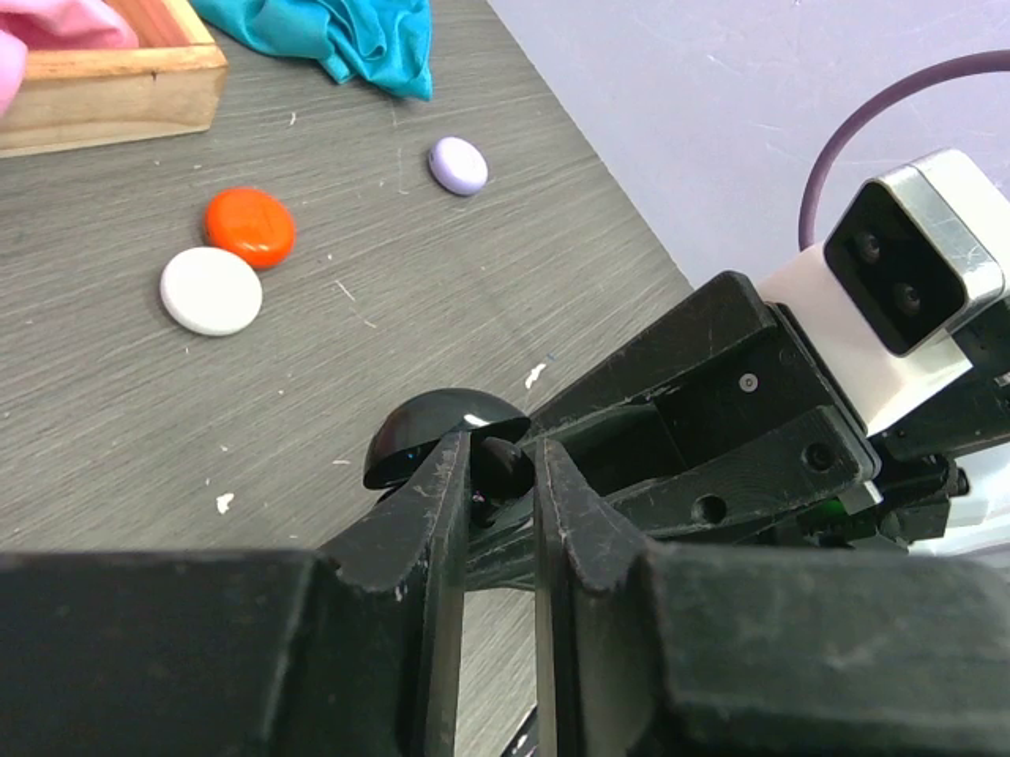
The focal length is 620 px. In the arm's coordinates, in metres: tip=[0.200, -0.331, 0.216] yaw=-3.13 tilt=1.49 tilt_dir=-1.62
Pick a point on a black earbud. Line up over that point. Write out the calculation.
Black earbud: pixel (504, 462)
Spot straight below the gripper: (257, 610)
Error right in the picture: about 0.006 m
Error up in the picture: about 0.001 m
Picture right, in the arm's axes = (cos(yaw), sin(yaw)) = (cos(-3.13), sin(-3.13)) = (-1.000, -0.012)
Picture up, in the arm's axes = (-sin(yaw), cos(yaw)) = (0.012, -1.000)
Move = error right * picture right + error up * picture up = 0.006 * (-1.000, -0.012) + 0.001 * (0.012, -1.000) = (-0.006, -0.001) m
New position = tip + move = (0.200, -0.331) + (-0.006, -0.001) = (0.194, -0.332) m
Length of the move = sqrt((-0.006)^2 + (-0.001)^2) = 0.006 m
Lined up to begin with (within 0.02 m)? 0.006 < 0.02, so yes
